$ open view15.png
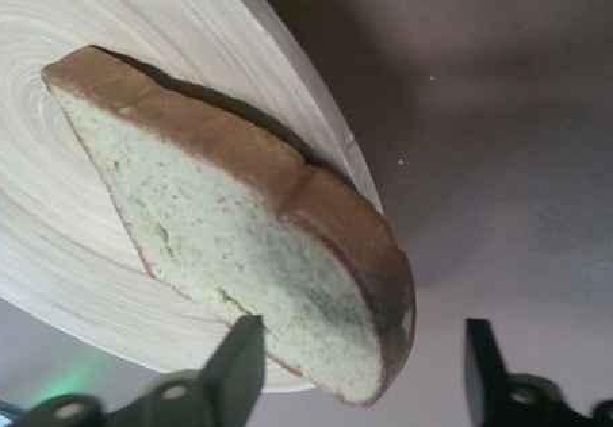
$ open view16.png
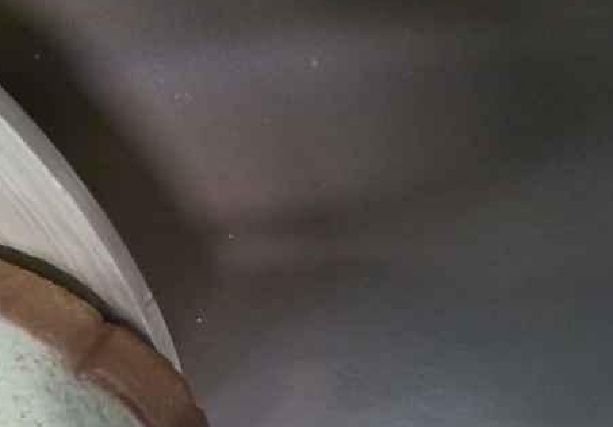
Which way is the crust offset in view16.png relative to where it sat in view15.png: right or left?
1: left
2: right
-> 1
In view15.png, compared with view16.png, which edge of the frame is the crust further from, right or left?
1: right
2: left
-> 2
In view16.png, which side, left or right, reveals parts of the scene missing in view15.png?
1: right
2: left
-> 1
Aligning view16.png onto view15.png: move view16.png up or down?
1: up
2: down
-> 1
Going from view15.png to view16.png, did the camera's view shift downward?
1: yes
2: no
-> 2
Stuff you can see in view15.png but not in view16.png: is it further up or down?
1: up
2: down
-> 2
